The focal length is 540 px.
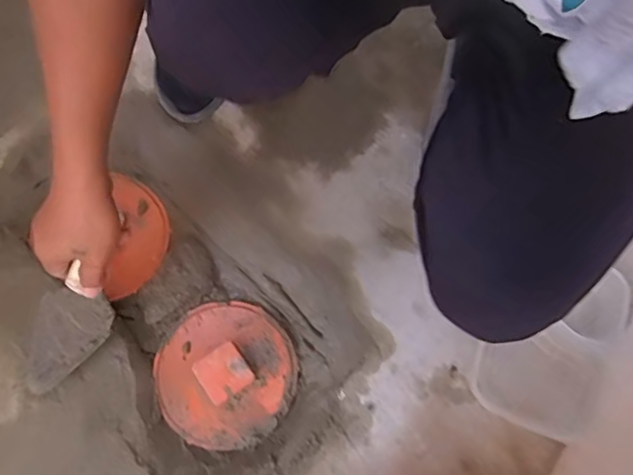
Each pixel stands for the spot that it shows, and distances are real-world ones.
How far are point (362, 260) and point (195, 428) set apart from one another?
0.289 meters

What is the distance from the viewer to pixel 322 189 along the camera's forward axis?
708 mm

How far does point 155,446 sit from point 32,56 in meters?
0.577

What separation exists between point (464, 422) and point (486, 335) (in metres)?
0.257

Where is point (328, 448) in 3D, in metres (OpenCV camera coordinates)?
(0.013, 0.244, 0.620)

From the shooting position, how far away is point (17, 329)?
63.8 centimetres

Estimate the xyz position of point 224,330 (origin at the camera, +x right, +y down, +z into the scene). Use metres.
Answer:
(-0.115, 0.116, 0.669)

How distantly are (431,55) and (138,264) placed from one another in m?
0.503

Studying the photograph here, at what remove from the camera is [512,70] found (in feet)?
1.317

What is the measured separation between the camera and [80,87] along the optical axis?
41.2 centimetres

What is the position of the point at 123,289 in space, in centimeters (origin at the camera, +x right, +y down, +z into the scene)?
(-24.0, 6.5, 66.2)

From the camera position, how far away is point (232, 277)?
693 mm

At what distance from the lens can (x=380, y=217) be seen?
2.310 feet

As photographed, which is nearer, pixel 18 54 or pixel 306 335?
pixel 306 335

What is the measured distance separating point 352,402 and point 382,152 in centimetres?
32.3

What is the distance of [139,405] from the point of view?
629mm

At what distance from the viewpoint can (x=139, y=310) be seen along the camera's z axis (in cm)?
67.8

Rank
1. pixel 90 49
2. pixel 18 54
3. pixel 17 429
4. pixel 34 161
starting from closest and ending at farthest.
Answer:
1. pixel 90 49
2. pixel 17 429
3. pixel 34 161
4. pixel 18 54

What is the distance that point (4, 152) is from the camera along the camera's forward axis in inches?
27.25

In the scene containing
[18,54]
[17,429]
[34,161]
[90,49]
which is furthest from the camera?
[18,54]

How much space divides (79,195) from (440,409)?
0.461 meters

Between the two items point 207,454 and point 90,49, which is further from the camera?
point 207,454

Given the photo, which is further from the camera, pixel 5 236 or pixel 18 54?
pixel 18 54
